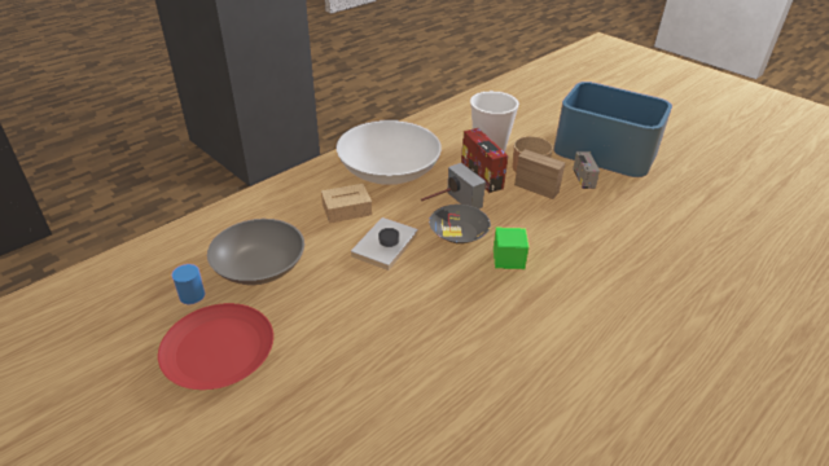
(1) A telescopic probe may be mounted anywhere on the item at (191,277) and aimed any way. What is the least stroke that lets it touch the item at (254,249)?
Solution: Around 1.6 cm
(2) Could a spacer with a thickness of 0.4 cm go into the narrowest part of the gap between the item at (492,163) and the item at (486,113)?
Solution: Yes
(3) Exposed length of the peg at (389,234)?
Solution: Around 1.2 cm
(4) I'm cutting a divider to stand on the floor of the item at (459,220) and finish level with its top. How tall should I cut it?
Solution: Around 1.8 cm
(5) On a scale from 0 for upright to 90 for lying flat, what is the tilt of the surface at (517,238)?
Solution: Around 90 degrees
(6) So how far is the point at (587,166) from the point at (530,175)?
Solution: Around 9.9 cm
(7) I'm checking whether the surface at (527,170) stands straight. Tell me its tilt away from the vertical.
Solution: Around 0 degrees
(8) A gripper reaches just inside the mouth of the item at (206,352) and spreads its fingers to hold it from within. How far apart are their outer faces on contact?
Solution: Around 13.0 cm
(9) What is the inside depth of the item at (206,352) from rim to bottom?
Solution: Around 0.9 cm
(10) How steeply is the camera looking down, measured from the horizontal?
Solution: Around 39 degrees
